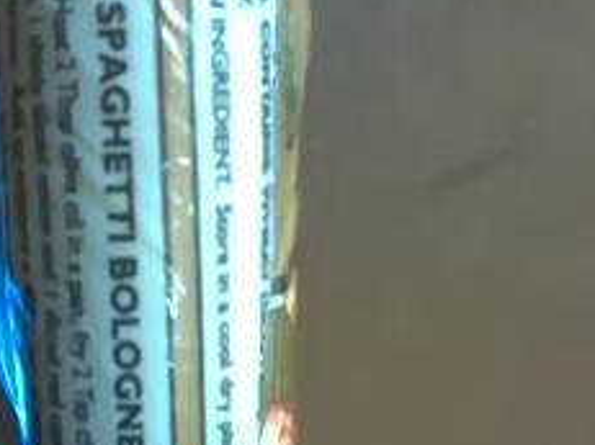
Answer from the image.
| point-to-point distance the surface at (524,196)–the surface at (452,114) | 4 cm |
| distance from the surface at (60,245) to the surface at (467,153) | 21 cm |
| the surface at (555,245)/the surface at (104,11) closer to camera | the surface at (104,11) |
